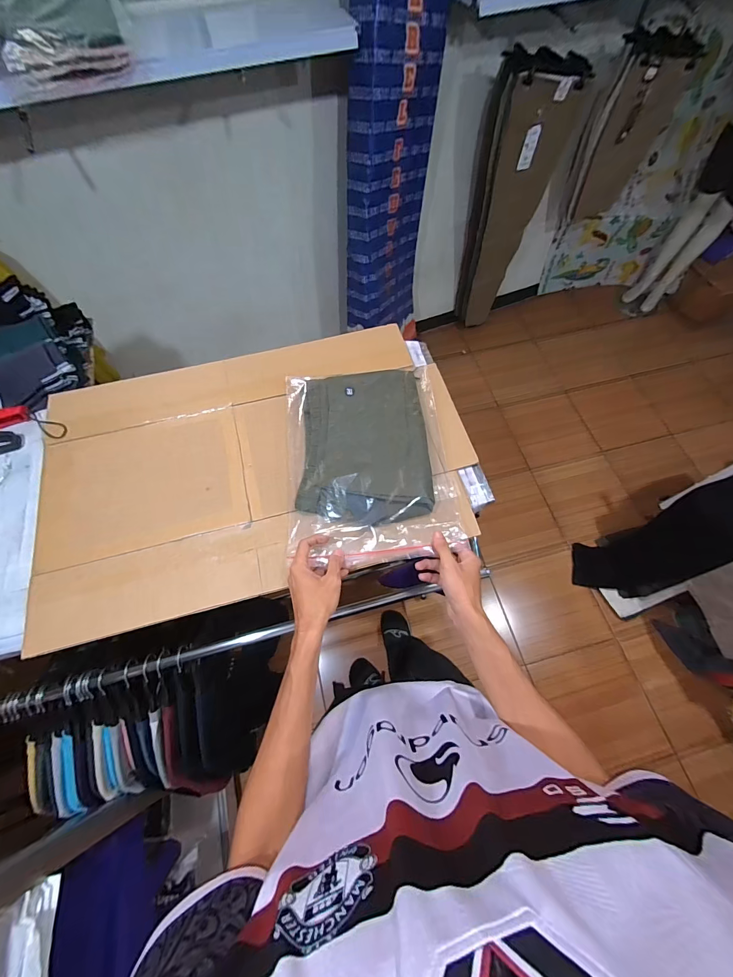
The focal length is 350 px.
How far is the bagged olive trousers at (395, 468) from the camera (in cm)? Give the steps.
Edge pixels: (382, 370), (382, 564)
Physical size ≈ 35.2 cm
Apparent size = 564 - 370 = 194 px
Distance = focal length · physical size / apparent size = 350 · 35.2 / 194 = 63.5 cm
